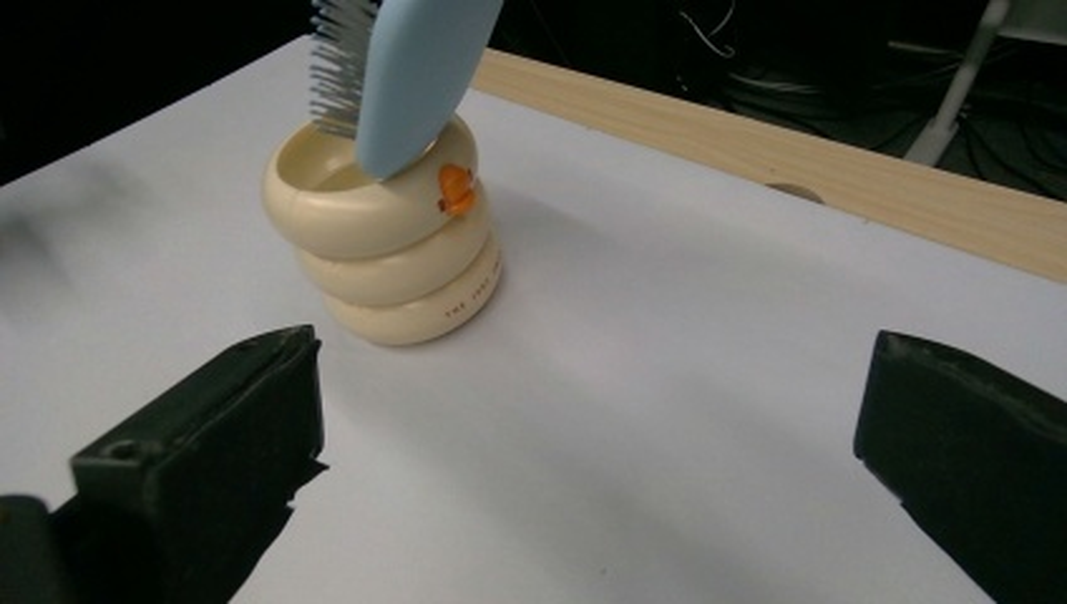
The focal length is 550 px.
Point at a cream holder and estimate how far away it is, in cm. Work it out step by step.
Location: (391, 237)
Endpoints: (295, 249), (486, 204)
Apparent size = sqrt((486 - 295)**2 + (249 - 204)**2) = 196 px
Real size ~ 9.1 cm
Distance = focal length * real size / apparent size = 550 * 9.1 / 196 = 25.5 cm
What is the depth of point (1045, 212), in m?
0.32
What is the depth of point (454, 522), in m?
0.23
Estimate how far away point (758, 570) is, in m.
0.20
